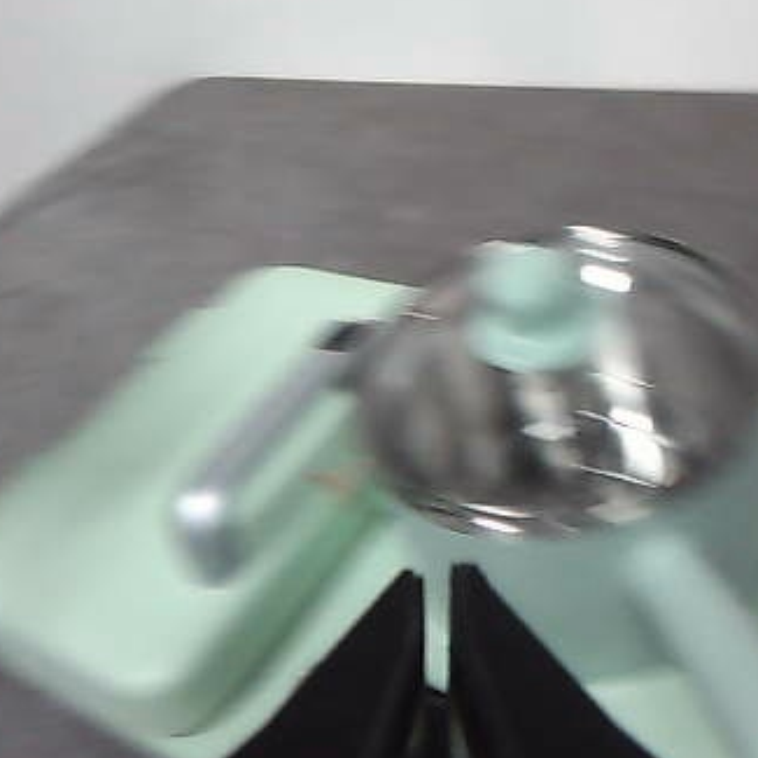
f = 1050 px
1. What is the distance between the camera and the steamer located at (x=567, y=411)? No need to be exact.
About 40 cm.
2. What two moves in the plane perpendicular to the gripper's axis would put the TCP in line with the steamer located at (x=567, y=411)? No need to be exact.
5 cm to the right, 10 cm down.
